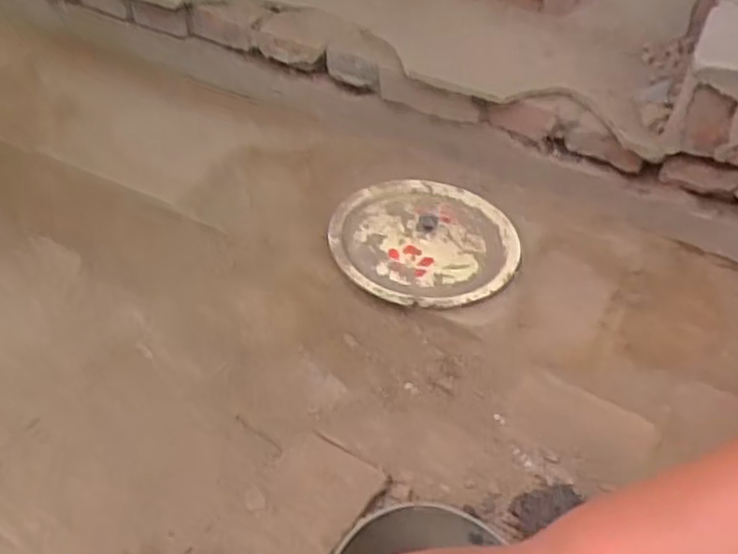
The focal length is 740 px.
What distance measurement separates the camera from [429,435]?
2.785 ft

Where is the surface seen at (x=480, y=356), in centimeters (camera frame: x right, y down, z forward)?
(14.1, 10.0, 93.1)

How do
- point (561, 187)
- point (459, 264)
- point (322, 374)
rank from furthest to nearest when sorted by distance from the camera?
point (561, 187), point (459, 264), point (322, 374)

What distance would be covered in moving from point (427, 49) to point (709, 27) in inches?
18.62

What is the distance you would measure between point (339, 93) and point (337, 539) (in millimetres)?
763

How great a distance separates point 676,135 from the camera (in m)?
0.949

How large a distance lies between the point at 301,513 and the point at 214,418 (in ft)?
0.534

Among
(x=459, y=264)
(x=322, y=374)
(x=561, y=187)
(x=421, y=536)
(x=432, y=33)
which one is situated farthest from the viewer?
(x=432, y=33)

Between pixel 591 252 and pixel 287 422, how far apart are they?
523 mm

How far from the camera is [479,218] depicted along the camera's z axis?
1100 mm

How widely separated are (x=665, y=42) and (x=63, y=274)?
101.0 centimetres

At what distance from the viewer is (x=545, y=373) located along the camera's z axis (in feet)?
2.960

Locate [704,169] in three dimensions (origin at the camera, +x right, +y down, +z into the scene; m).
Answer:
(0.451, -0.144, 0.990)

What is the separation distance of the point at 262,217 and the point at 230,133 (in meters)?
0.220

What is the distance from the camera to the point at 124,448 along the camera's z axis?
80.9 centimetres

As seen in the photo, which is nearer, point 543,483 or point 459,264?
point 543,483

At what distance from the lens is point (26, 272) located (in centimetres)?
102.5

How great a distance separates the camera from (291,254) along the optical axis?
40.82 inches

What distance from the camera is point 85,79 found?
51.51 inches

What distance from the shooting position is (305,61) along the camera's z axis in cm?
126.0

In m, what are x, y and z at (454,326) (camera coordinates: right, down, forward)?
(0.109, 0.063, 0.948)

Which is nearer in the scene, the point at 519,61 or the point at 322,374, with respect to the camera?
the point at 322,374

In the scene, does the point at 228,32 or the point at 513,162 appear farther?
the point at 228,32
